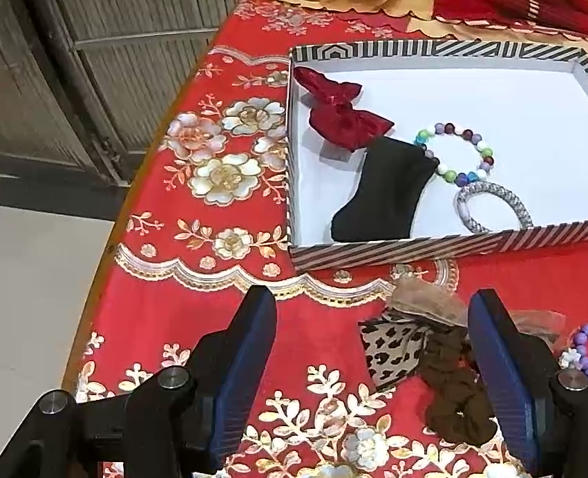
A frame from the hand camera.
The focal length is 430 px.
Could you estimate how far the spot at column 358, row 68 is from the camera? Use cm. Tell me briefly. Around 40.9 cm.
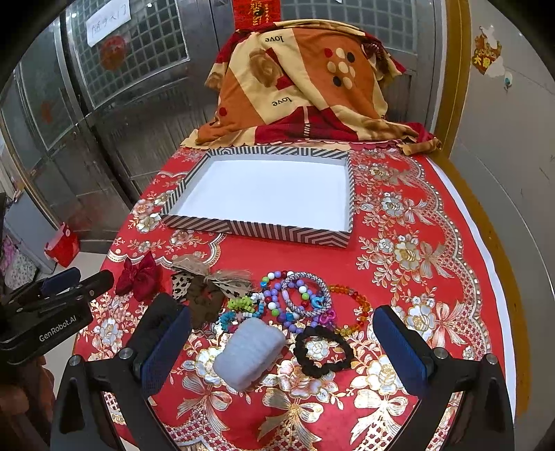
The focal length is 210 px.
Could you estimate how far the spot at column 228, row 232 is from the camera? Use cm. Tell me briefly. Around 34.0 cm.
